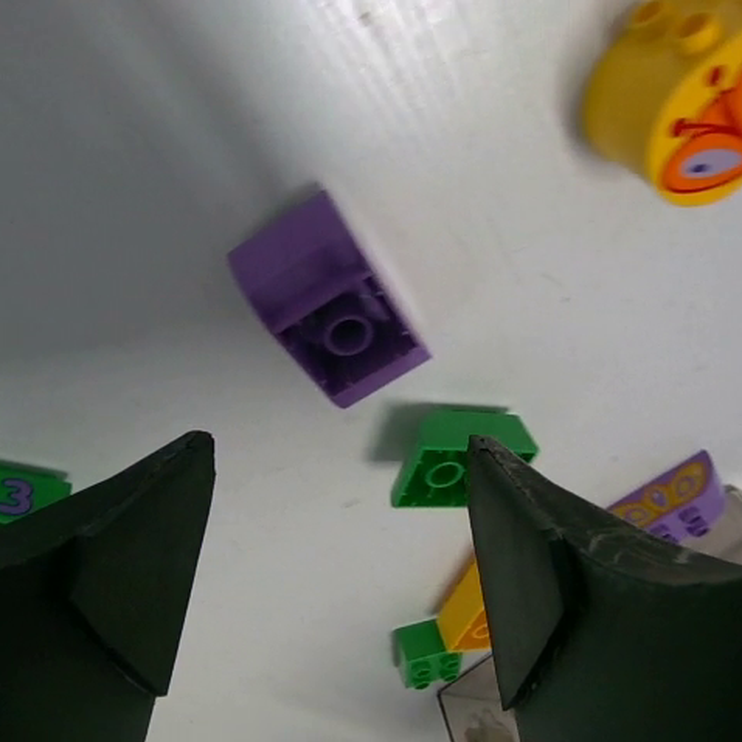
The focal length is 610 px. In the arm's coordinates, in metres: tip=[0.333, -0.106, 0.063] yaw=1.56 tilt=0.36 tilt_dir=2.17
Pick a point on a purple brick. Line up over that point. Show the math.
Purple brick: at (311, 286)
Where the gripper would land: (310, 374)
Offset right in the picture ≈ 0.002 m
Offset up in the picture ≈ 0.028 m
Picture right, in the arm's axes = (cos(yaw), sin(yaw)) = (cos(1.56), sin(1.56)) = (0.011, 1.000)
Picture up, in the arm's axes = (-sin(yaw), cos(yaw)) = (-1.000, 0.011)
Move = offset right * picture right + offset up * picture up = 0.002 * (0.011, 1.000) + 0.028 * (-1.000, 0.011) = (-0.028, 0.002) m
Goal = tip + move = (0.333, -0.106) + (-0.028, 0.002) = (0.305, -0.104) m
Distance to move = sqrt((-0.028)^2 + 0.002^2) = 0.028 m
Lined up already (within 0.02 m)? 0.028 >= 0.02, so no
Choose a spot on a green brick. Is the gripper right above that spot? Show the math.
Green brick: at (430, 480)
Where the gripper would land: (310, 374)
Offset right in the picture ≈ 0.041 m
Offset up in the picture ≈ -0.058 m
Picture right, in the arm's axes = (cos(yaw), sin(yaw)) = (cos(1.56), sin(1.56)) = (0.011, 1.000)
Picture up, in the arm's axes = (-sin(yaw), cos(yaw)) = (-1.000, 0.011)
Move = offset right * picture right + offset up * picture up = 0.041 * (0.011, 1.000) + (-0.058) * (-1.000, 0.011) = (0.058, 0.040) m
Goal = tip + move = (0.333, -0.106) + (0.058, 0.040) = (0.391, -0.066) m
Distance to move = sqrt(0.058^2 + 0.040^2) = 0.070 m
Lined up (within 0.02 m)? 0.070 >= 0.02, so no
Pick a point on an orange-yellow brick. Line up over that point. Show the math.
Orange-yellow brick: at (461, 620)
Where the gripper would land: (310, 374)
Offset right in the picture ≈ 0.068 m
Offset up in the picture ≈ -0.174 m
Picture right, in the arm's axes = (cos(yaw), sin(yaw)) = (cos(1.56), sin(1.56)) = (0.011, 1.000)
Picture up, in the arm's axes = (-sin(yaw), cos(yaw)) = (-1.000, 0.011)
Move = offset right * picture right + offset up * picture up = 0.068 * (0.011, 1.000) + (-0.174) * (-1.000, 0.011) = (0.175, 0.066) m
Goal = tip + move = (0.333, -0.106) + (0.175, 0.066) = (0.508, -0.040) m
Distance to move = sqrt(0.175^2 + 0.066^2) = 0.187 m
Lined up already (within 0.02 m)? 0.187 >= 0.02, so no
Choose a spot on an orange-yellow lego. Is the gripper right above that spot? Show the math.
Orange-yellow lego: at (707, 86)
Where the gripper would land: (310, 374)
Offset right in the picture ≈ 0.090 m
Offset up in the picture ≈ 0.073 m
Picture right, in the arm's axes = (cos(yaw), sin(yaw)) = (cos(1.56), sin(1.56)) = (0.011, 1.000)
Picture up, in the arm's axes = (-sin(yaw), cos(yaw)) = (-1.000, 0.011)
Move = offset right * picture right + offset up * picture up = 0.090 * (0.011, 1.000) + 0.073 * (-1.000, 0.011) = (-0.072, 0.091) m
Goal = tip + move = (0.333, -0.106) + (-0.072, 0.091) = (0.261, -0.015) m
Distance to move = sqrt((-0.072)^2 + 0.091^2) = 0.116 m
Lined up (within 0.02 m)? 0.116 >= 0.02, so no
